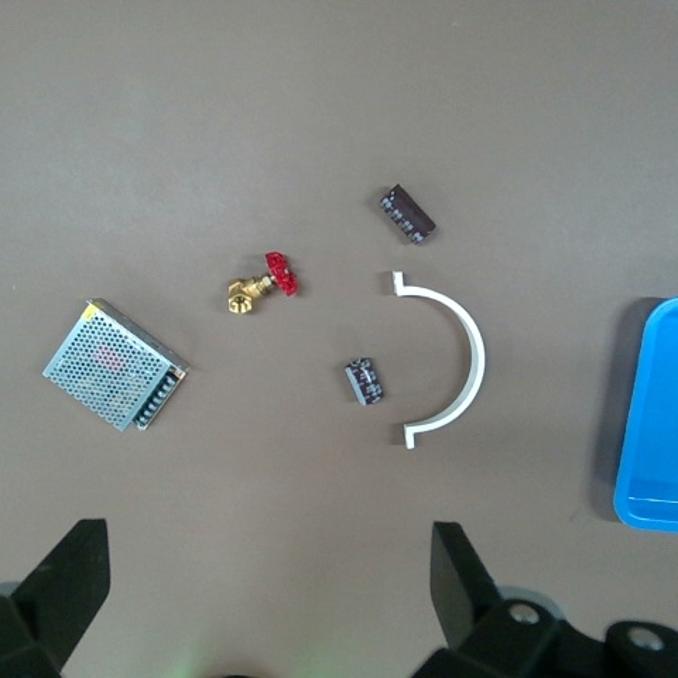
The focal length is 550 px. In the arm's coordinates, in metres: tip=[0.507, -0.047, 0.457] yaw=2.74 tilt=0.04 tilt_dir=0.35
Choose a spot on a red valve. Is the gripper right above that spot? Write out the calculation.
Red valve: at (286, 278)
Spot straight below the gripper: (306, 354)
Offset right in the picture ~ -0.018 m
Offset up in the picture ~ 0.084 m
Picture right, in the arm's axes = (cos(yaw), sin(yaw)) = (cos(2.74), sin(2.74)) = (-0.920, 0.391)
Picture up, in the arm's axes = (-sin(yaw), cos(yaw)) = (-0.391, -0.920)
Move = offset right * picture right + offset up * picture up = -0.018 * (-0.920, 0.391) + 0.084 * (-0.391, -0.920) = (-0.016, -0.084) m
Goal = tip + move = (0.507, -0.047) + (-0.016, -0.084) = (0.491, -0.131) m
Length of the move = sqrt((-0.016)**2 + (-0.084)**2) = 0.086 m
Lined up (within 0.02 m)? 0.086 >= 0.02, so no
